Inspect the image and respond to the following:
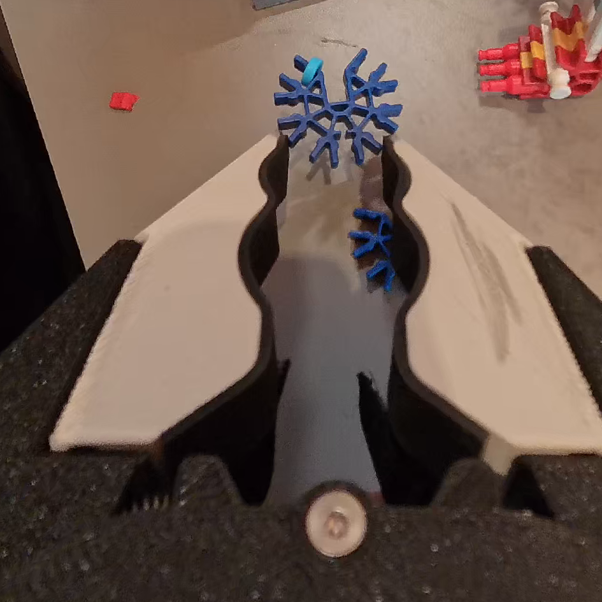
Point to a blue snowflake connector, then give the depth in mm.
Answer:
(337,107), 143 mm

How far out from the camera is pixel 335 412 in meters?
0.16

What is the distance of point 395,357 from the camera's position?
0.08m

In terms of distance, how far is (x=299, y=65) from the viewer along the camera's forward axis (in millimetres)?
144

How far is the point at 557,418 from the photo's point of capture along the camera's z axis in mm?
68

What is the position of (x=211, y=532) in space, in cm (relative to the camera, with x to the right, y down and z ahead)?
(-0.8, 2.2, 5.7)

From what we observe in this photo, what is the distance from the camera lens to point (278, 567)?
55 millimetres

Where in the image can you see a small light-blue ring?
[311, 71]

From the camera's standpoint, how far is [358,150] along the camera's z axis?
0.14 metres

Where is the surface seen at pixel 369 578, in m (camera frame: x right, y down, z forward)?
(0.007, 0.025, 0.054)

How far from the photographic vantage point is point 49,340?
0.08m

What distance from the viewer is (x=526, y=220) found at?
15.8cm
